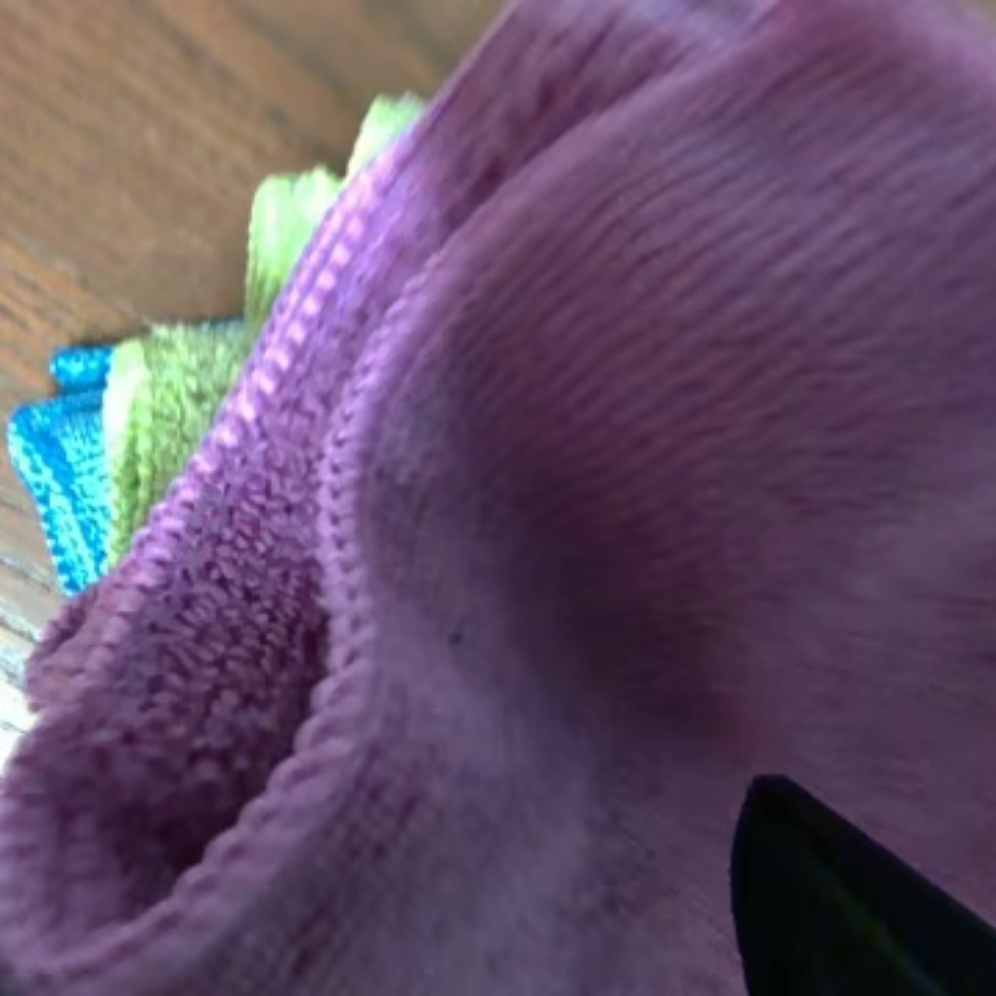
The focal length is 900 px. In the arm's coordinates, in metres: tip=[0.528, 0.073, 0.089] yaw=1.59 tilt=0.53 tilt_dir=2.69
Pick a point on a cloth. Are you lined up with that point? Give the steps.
Cloth: at (51, 430)
Going straight down, the gripper lands at: (327, 667)
Gap right in the image ≈ -0.050 m
Gap up in the image ≈ 0.045 m
Image right, in the arm's axes = (cos(yaw), sin(yaw)) = (cos(1.59), sin(1.59)) = (-0.019, 1.000)
Image up, in the arm's axes = (-sin(yaw), cos(yaw)) = (-1.000, -0.019)
Move = gap right × image right + gap up × image up = -0.050 × (-0.019, 1.000) + 0.045 × (-1.000, -0.019) = (-0.044, -0.051) m
Target = tip + move = (0.528, 0.073) + (-0.044, -0.051) = (0.484, 0.022) m
Length of the move = √((-0.044)² + (-0.051)²) = 0.067 m
Lined up (within 0.02 m)? 0.067 ≥ 0.02, so no
